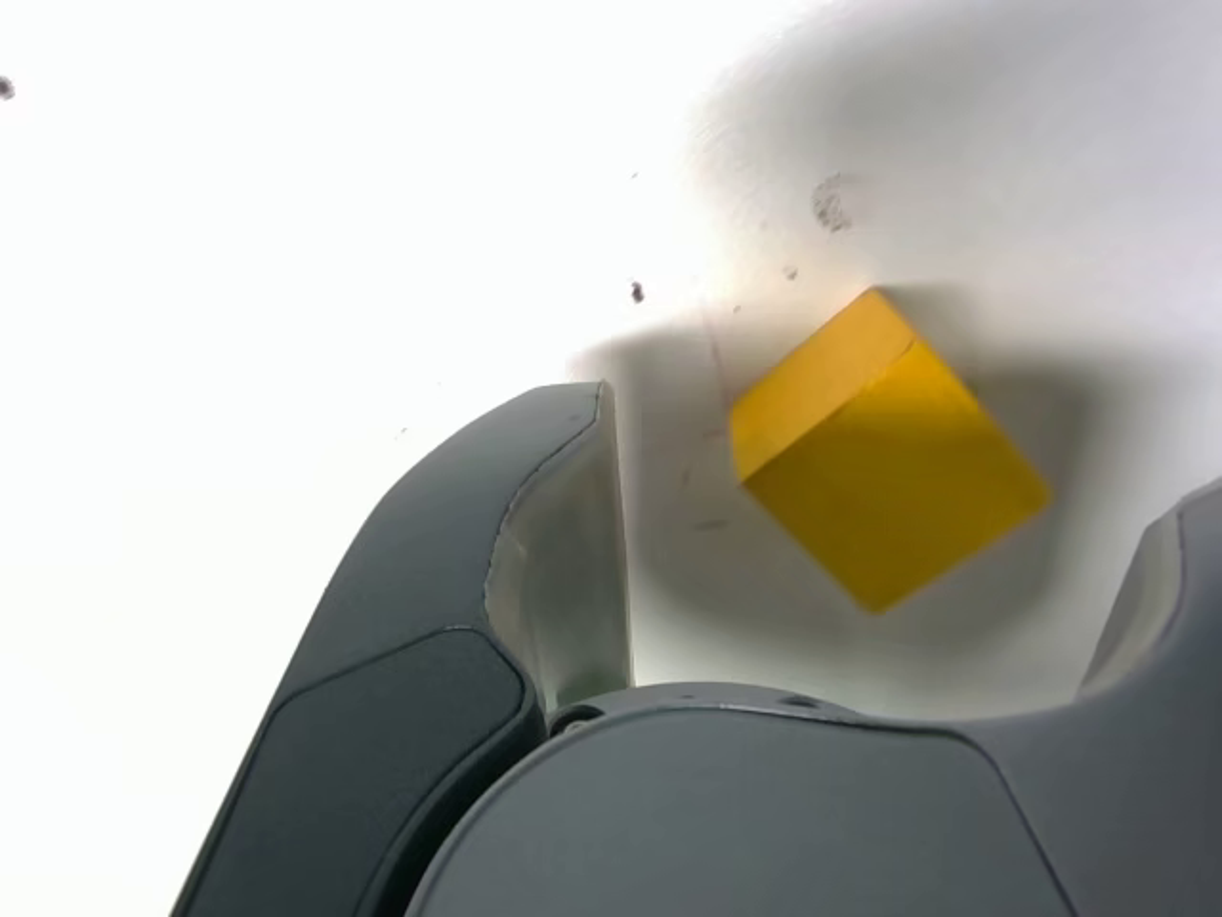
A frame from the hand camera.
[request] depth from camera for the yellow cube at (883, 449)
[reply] 13.0 centimeters
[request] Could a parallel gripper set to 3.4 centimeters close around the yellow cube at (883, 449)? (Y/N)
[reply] N
